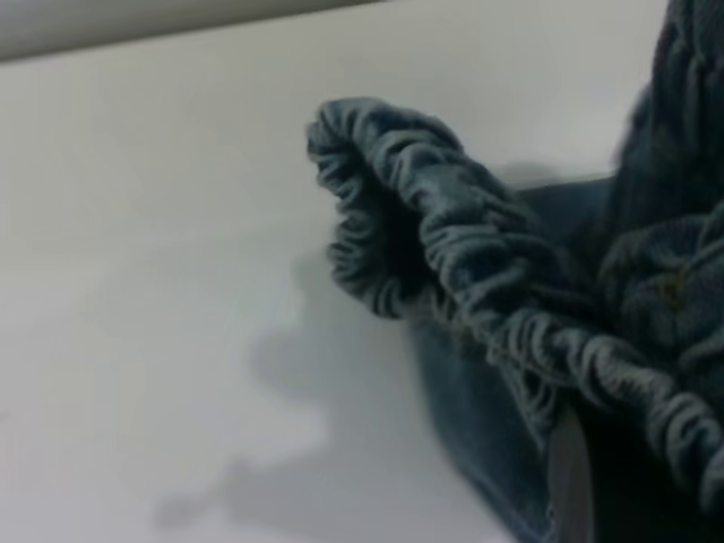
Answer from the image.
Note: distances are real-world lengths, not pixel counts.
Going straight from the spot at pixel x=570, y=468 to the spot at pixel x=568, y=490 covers 4 millimeters.
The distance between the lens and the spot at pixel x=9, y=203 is 339 millimeters.
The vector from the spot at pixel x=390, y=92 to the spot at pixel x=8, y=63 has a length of 204 millimeters.
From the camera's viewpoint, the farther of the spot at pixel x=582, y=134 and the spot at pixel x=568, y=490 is the spot at pixel x=582, y=134.
